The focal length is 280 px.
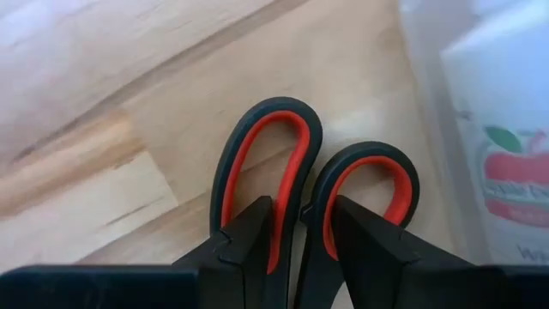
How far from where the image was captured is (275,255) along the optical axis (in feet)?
0.337

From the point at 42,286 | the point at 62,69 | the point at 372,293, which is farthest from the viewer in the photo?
the point at 62,69

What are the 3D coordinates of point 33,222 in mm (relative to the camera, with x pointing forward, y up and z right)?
(106, -25, -94)

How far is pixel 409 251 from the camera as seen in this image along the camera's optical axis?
2.50 inches

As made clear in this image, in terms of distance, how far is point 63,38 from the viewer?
0.099 m

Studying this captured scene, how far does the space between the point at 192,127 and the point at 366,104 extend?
6.8 centimetres

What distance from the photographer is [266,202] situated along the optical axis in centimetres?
9.9

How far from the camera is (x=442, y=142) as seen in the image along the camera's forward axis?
0.111 meters

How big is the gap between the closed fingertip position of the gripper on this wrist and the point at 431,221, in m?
0.055

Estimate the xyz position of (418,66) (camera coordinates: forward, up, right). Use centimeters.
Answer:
(10.7, 3.5, 5.5)

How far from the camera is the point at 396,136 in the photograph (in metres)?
0.110

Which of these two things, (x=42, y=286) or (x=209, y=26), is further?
(x=209, y=26)

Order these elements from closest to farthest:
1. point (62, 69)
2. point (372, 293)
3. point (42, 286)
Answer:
point (42, 286) → point (372, 293) → point (62, 69)

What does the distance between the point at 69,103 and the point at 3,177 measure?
0.125ft

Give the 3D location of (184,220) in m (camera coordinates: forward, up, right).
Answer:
(0.110, -0.025, -0.036)

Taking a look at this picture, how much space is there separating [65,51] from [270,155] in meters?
0.084

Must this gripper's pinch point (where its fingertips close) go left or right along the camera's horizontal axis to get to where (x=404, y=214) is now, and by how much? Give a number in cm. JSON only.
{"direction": "right", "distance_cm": 3.9}

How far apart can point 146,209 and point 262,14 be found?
3.41 inches

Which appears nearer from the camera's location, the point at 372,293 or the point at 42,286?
the point at 42,286

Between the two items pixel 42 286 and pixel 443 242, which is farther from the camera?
pixel 443 242

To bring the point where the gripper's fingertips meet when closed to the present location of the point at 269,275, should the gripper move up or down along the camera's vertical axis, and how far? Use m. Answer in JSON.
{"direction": "down", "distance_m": 0.025}

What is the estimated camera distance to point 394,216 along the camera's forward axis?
10.8 centimetres

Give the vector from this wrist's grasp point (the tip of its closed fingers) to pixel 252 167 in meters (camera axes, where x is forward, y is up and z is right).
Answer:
(-0.003, 0.015, -0.019)

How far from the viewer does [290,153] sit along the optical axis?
0.106m

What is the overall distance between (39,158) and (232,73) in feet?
0.260

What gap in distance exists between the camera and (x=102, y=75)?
0.101 meters

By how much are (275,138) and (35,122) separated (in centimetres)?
8.9
